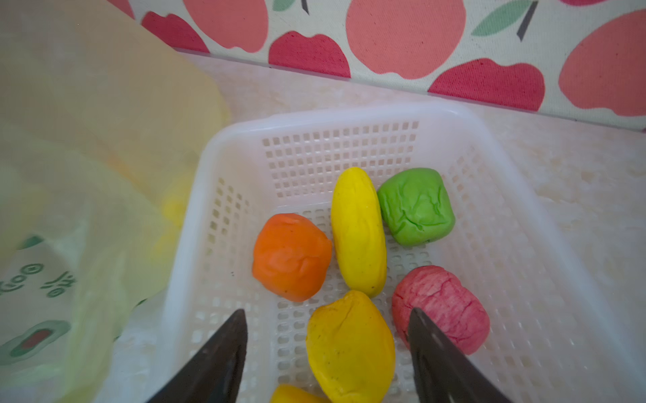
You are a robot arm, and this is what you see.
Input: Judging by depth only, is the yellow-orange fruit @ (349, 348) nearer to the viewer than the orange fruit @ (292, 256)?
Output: Yes.
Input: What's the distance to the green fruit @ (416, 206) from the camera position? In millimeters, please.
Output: 211 millimeters.
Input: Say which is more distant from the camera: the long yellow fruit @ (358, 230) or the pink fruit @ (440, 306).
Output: The long yellow fruit.
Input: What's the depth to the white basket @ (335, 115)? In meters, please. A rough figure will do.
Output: 0.23 meters.
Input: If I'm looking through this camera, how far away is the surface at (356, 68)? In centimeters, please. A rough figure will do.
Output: 44 centimeters.
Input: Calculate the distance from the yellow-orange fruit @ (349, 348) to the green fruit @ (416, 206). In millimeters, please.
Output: 125 millimeters.
